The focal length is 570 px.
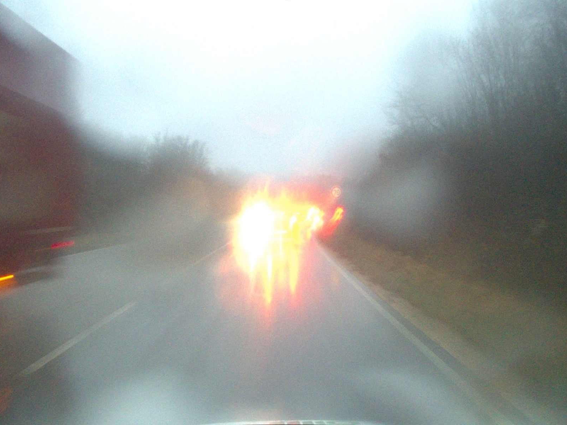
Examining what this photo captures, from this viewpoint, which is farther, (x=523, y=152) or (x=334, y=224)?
(x=334, y=224)

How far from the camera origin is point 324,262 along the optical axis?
1347 inches

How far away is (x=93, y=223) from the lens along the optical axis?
30.3 ft

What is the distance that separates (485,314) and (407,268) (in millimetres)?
6487

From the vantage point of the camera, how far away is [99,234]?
29.4ft

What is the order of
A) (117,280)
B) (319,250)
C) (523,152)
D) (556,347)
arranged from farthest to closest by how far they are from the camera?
(319,250) > (523,152) > (117,280) > (556,347)

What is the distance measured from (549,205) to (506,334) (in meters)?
13.3

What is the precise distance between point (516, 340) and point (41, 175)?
6110mm

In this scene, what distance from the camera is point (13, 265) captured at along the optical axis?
666 centimetres

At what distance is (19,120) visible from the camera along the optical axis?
6.57 m

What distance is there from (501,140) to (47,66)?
15.4 m

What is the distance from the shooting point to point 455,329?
7732 mm

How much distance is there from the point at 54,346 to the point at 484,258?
1603 centimetres

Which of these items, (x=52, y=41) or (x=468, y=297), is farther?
(x=468, y=297)

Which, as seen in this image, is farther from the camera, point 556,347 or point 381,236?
point 381,236

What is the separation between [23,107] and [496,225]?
16495mm

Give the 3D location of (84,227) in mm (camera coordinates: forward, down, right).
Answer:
(8986, 228, -3119)

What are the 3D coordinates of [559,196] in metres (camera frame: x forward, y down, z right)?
(16.41, -0.44, 7.94)

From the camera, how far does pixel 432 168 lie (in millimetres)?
32326

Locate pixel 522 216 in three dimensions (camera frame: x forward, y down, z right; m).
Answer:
(17.23, 0.11, 7.21)

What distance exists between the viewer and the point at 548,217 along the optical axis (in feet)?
51.9

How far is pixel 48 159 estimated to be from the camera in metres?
7.34

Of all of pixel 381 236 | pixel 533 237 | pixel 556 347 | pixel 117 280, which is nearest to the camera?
pixel 556 347
